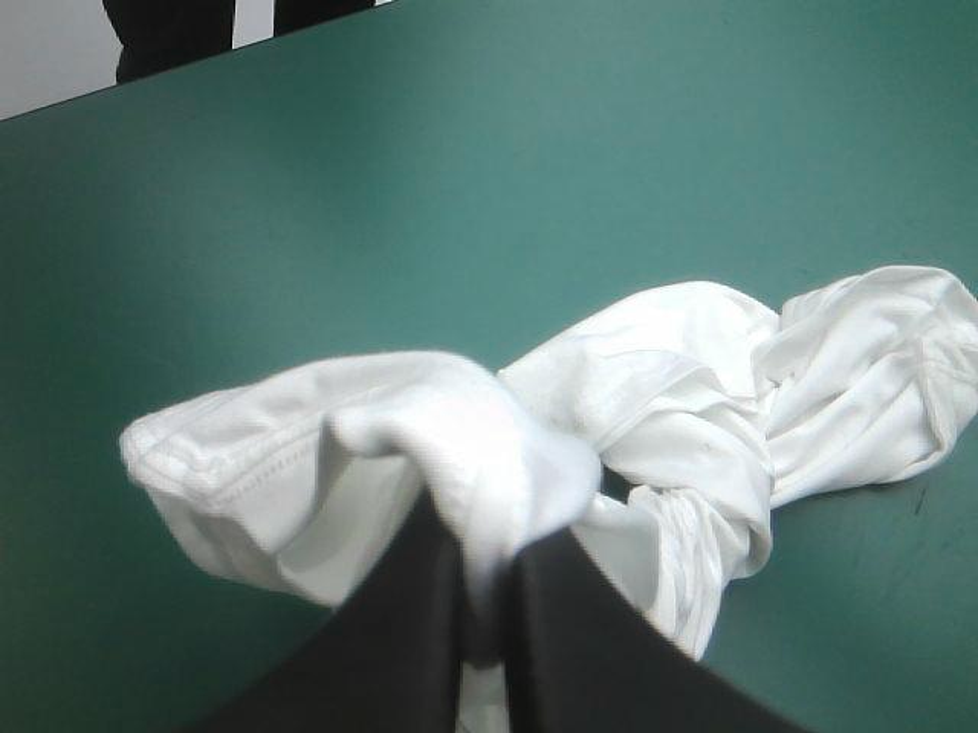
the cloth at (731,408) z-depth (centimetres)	42
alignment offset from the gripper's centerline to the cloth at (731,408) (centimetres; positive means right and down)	[14, 12]
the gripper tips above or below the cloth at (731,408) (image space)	below
